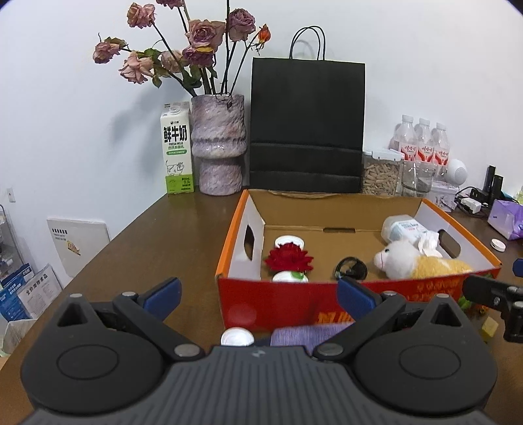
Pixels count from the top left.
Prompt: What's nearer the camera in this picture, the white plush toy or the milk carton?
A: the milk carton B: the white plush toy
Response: B

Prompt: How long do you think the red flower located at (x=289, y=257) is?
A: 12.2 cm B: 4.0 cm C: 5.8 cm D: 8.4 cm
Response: C

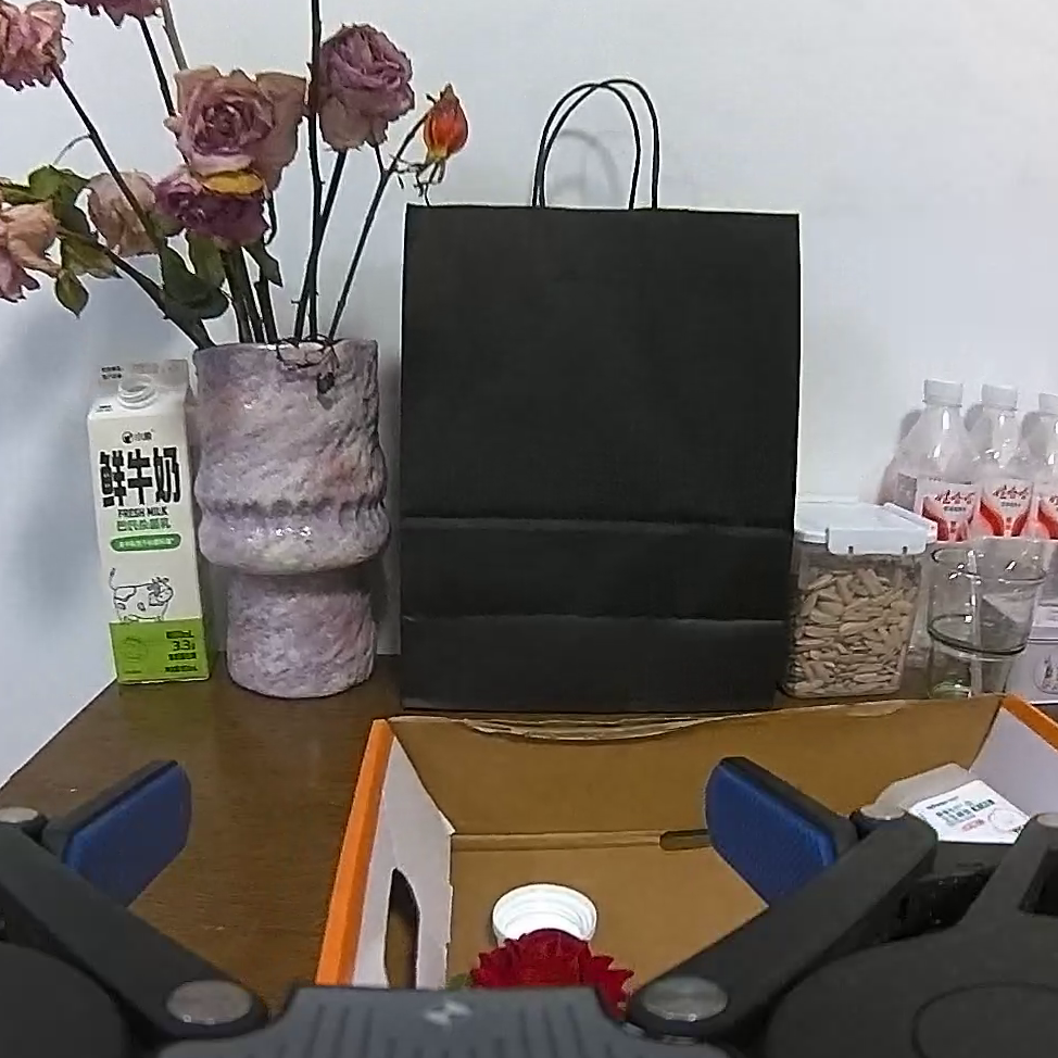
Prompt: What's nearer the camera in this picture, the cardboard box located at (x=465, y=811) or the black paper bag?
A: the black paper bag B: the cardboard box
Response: B

